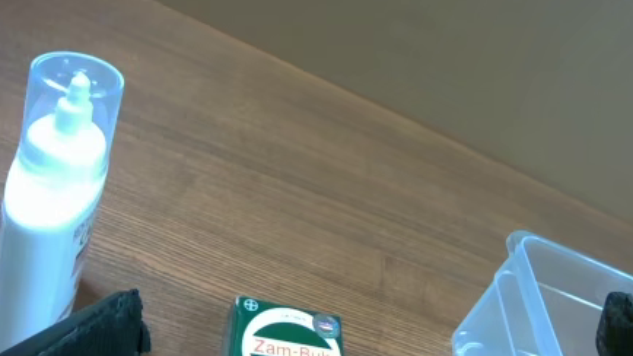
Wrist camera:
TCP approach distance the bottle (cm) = 6.8
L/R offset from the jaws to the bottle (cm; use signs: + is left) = +10.7
